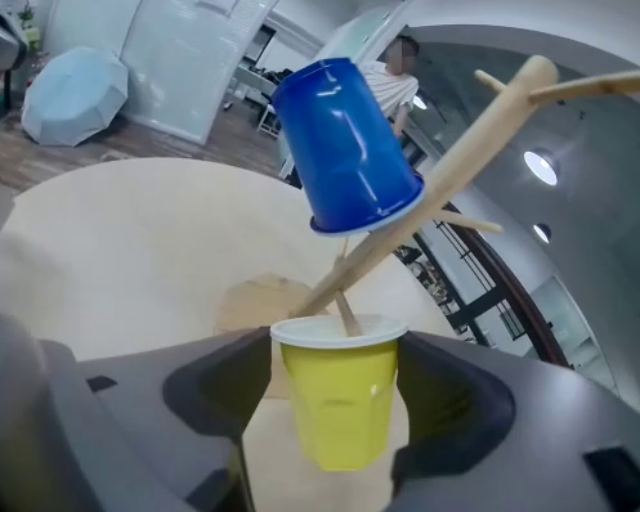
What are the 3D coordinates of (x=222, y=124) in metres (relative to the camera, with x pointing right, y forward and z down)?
(-1.380, 2.191, -1.764)

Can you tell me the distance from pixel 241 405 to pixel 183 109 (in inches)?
89.66

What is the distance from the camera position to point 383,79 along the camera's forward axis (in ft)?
3.314

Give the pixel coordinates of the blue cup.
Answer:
[344,148]

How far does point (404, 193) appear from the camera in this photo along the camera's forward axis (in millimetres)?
89

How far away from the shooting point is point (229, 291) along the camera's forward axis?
9.25 inches

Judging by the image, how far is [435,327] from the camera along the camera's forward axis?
0.458 metres

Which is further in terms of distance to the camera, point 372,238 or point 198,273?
point 198,273

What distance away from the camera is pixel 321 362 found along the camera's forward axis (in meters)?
0.080

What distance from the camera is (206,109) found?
54.87 inches

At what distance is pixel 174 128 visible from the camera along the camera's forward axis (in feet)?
4.785

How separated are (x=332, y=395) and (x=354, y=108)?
13.9cm

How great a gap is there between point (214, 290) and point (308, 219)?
0.275 m

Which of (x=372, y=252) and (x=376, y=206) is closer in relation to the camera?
(x=376, y=206)

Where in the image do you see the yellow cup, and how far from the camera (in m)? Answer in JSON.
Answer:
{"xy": [338, 412], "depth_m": 0.084}

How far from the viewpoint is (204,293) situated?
0.219m

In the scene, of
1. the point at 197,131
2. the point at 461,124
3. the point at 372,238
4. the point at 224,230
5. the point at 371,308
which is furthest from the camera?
the point at 461,124

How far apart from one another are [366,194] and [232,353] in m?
0.090

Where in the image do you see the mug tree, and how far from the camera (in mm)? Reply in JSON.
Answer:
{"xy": [470, 155], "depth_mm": 80}

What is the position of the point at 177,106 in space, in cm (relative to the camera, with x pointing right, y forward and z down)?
(-137.4, 129.8, -134.6)
